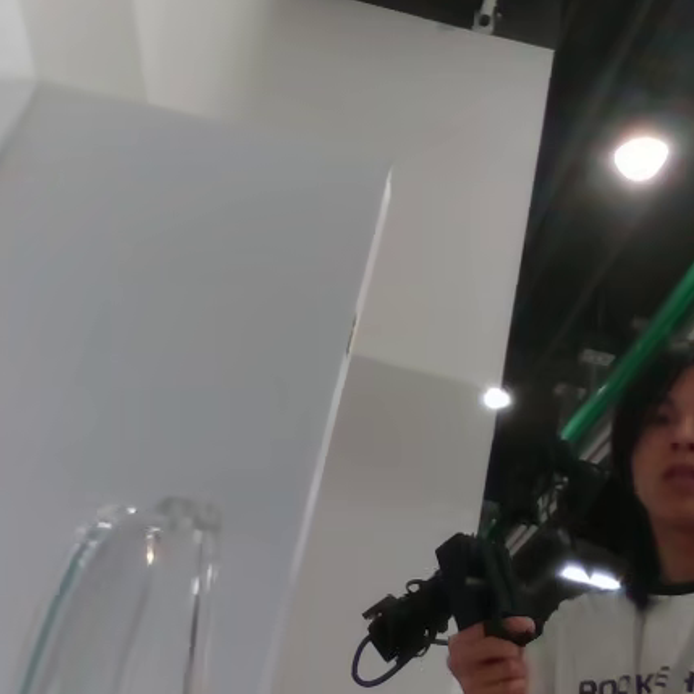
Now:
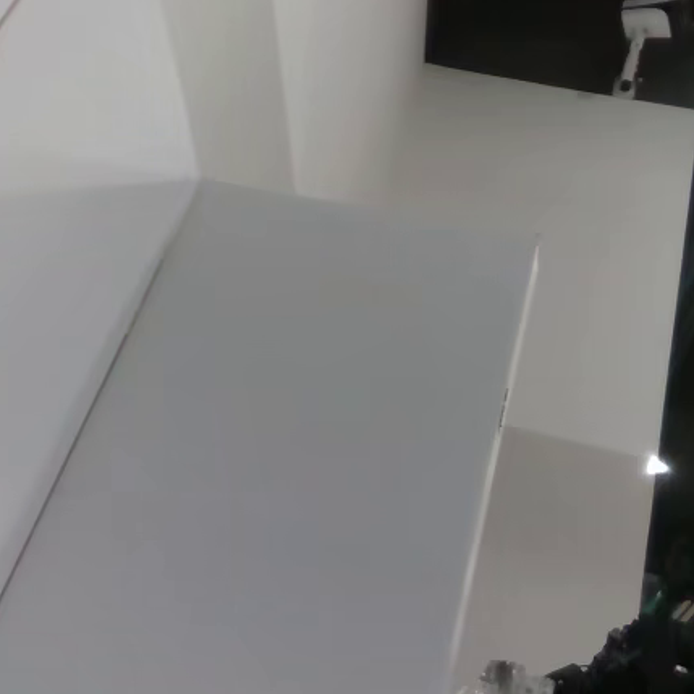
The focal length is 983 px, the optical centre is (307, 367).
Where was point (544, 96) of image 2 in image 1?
[406, 25]
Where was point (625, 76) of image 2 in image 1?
[484, 11]
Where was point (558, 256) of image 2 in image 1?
[414, 188]
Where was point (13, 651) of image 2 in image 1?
out of view
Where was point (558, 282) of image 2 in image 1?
[413, 214]
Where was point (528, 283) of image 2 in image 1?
[378, 207]
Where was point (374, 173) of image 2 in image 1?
[232, 93]
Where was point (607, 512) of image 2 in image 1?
[450, 440]
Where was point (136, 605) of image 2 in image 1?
out of view
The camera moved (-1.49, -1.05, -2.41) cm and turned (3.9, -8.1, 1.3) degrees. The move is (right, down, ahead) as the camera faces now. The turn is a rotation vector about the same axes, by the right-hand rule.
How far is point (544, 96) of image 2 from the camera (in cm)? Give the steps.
Match in image 1: (406, 25)
Lens distortion: small
Without the rotation = (406, 25) rotated by (-3.9, 8.1, -1.3) degrees = (539, 88)
Disparity in y = 88 - 96 = -8 px, too small to triangulate
Estimated depth ≈ 238.1 cm
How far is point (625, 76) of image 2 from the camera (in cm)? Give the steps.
Match in image 1: (484, 11)
Lens distortion: small
Without the rotation = (484, 11) rotated by (-3.9, 8.1, -1.3) degrees = (619, 68)
Disparity in y = 68 - 76 = -8 px, too small to triangulate
Estimated depth ≈ 235.3 cm
